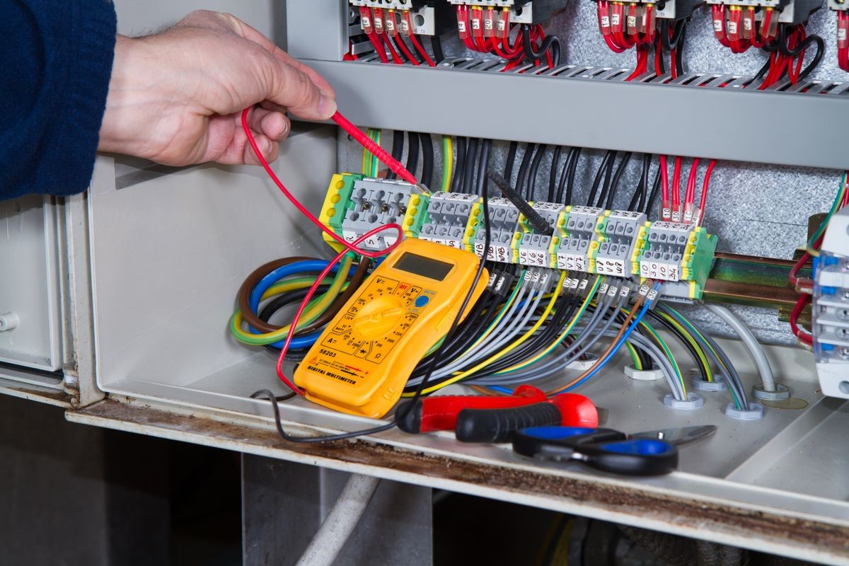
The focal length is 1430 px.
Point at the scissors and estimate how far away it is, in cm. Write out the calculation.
Location: (610, 447)
Edges: (513, 443), (712, 434)
Size in the image = √((712 − 513)² + (443 − 434)²) = 199 px
Actual size ≈ 12.8 cm
Distance from the camera = focal length × actual size ÷ size in the image = 1430 × 12.8 ÷ 199 = 92.0 cm
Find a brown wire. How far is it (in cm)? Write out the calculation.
Location: (277, 264)
Edges: (238, 302), (359, 285)
Size in the image = √((359 − 238)² + (302 − 285)²) = 122 px
Actual size ≈ 9.7 cm
Distance from the camera = focal length × actual size ÷ size in the image = 1430 × 9.7 ÷ 122 = 113.7 cm
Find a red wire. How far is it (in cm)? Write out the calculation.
Location: (301, 207)
Edges: (242, 119), (400, 239)
Size in the image = √((400 − 242)² + (239 − 119)²) = 198 px
Actual size ≈ 15.5 cm
Distance from the camera = focal length × actual size ÷ size in the image = 1430 × 15.5 ÷ 198 = 111.9 cm
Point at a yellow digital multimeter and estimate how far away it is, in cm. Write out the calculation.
Location: (388, 328)
Edges: (318, 403), (461, 250)
Size in the image = √((461 − 318)² + (403 − 250)²) = 209 px
Actual size ≈ 15.2 cm
Distance from the camera = focal length × actual size ÷ size in the image = 1430 × 15.2 ÷ 209 = 104.0 cm
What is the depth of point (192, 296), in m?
1.119
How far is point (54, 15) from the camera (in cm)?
94.1
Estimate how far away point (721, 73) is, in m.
1.134
